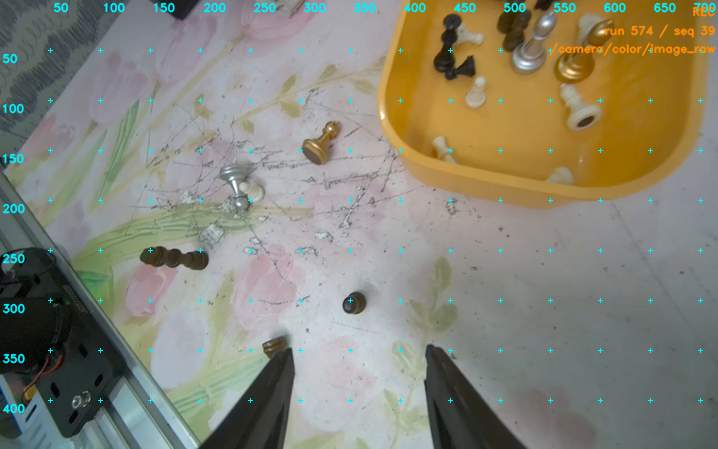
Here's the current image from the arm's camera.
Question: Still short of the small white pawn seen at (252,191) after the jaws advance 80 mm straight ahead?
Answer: yes

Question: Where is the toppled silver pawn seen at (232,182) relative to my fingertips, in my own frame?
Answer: 118 mm left, 10 mm up and 164 mm forward, relative to the hand.

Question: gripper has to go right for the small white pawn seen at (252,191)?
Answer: no

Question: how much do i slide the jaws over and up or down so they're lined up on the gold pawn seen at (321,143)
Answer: 32 mm left and 43 mm up.

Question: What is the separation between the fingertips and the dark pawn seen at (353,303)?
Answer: approx 84 mm

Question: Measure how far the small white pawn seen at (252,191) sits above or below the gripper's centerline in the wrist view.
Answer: Around 3 mm up, I think.

